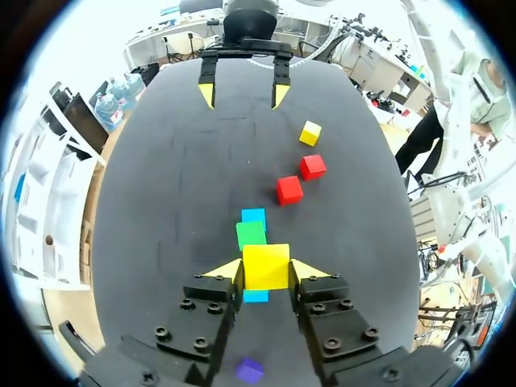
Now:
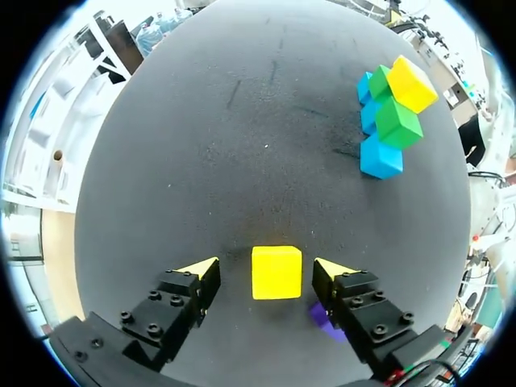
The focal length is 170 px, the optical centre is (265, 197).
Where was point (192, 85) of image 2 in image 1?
[135, 247]
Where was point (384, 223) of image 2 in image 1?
[274, 321]
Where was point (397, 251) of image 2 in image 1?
[293, 332]
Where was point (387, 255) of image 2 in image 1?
[282, 336]
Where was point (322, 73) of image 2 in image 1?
[212, 214]
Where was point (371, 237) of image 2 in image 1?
[263, 330]
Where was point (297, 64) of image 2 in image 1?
[193, 210]
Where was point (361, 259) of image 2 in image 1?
[259, 341]
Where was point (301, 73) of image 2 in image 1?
[196, 223]
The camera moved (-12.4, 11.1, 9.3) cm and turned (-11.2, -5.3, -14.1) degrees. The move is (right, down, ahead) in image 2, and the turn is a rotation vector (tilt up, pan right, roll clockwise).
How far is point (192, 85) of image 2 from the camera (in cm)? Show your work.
Same point in image 1: (135, 247)
Lens distortion: too large to triangulate
Depth by eye ~ 14.6 cm
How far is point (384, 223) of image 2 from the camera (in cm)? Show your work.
Same point in image 1: (274, 321)
Lens distortion: too large to triangulate
Depth by eye ~ 13.5 cm
